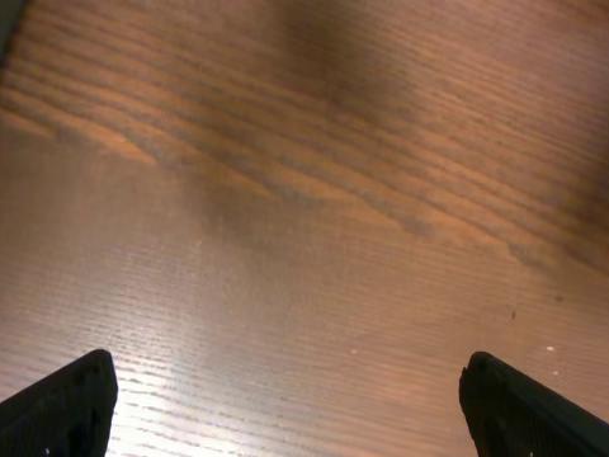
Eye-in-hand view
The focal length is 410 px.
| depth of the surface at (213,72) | 250 mm |
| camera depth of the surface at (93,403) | 87 mm |
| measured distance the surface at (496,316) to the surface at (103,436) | 264 mm |
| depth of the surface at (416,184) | 277 mm |
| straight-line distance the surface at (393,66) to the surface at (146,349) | 238 mm |
